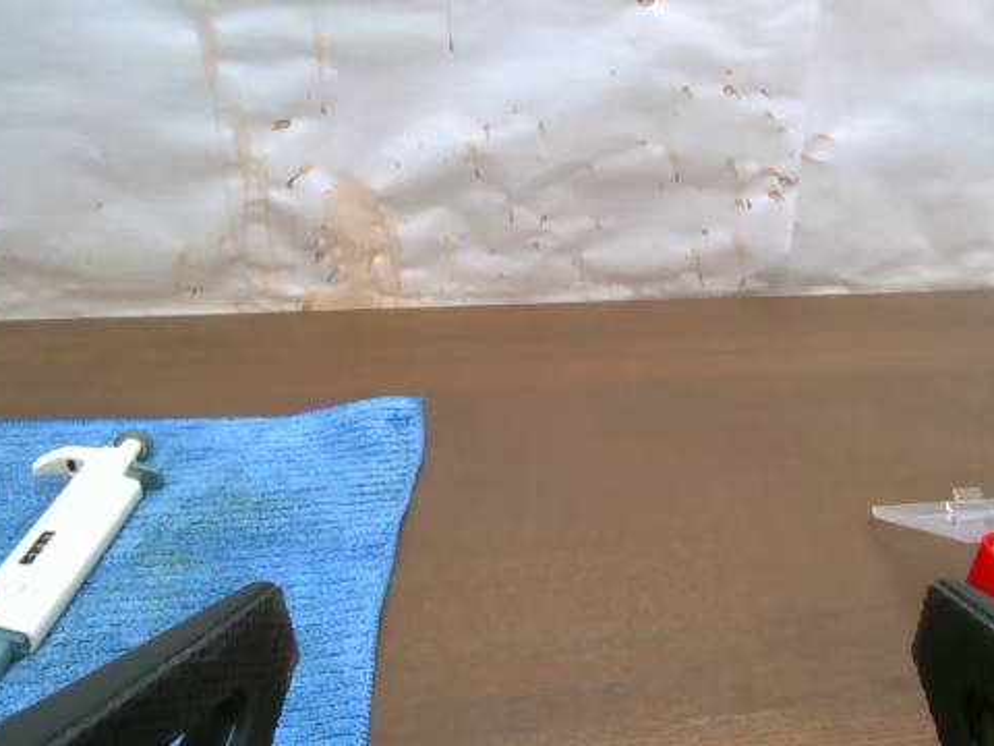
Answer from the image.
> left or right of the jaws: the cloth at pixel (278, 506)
left
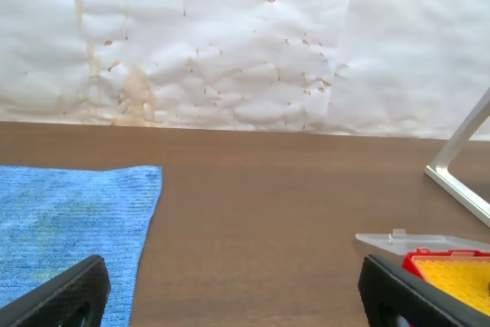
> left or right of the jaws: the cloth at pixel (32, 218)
left
